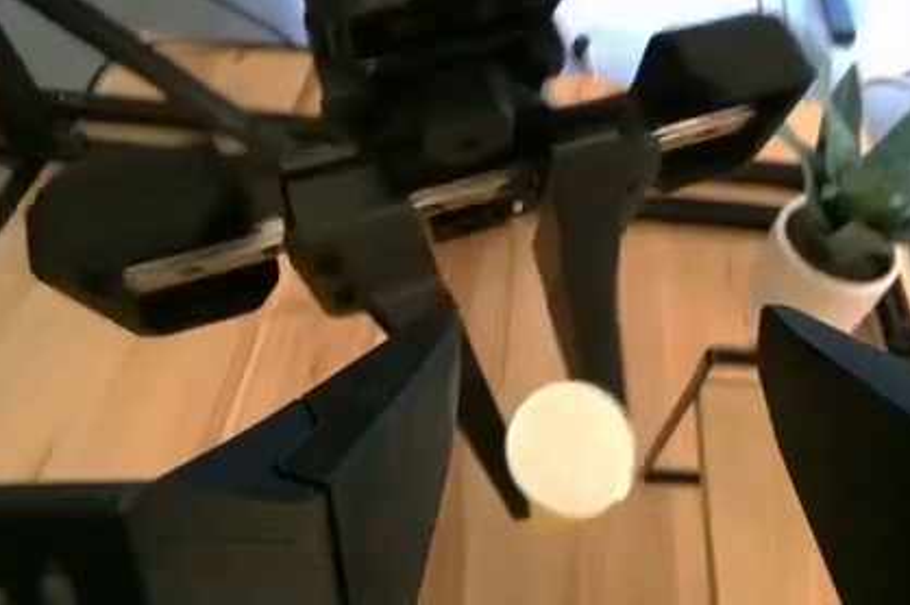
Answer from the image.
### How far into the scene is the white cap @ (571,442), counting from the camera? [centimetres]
Approx. 14.1 centimetres.

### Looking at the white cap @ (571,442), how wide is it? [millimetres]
Approx. 26 millimetres.

